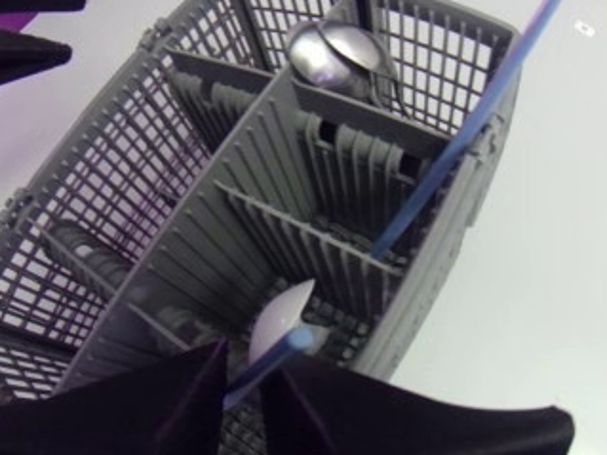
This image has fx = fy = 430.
From the lens, the spot at pixel [172, 8] is about thirty-eight centimetres away.
The depth of the spot at pixel [533, 2] is thirty centimetres.
In this photo, of the spot at pixel [187, 223] and the spot at pixel [229, 244], the more distant one is the spot at pixel [229, 244].
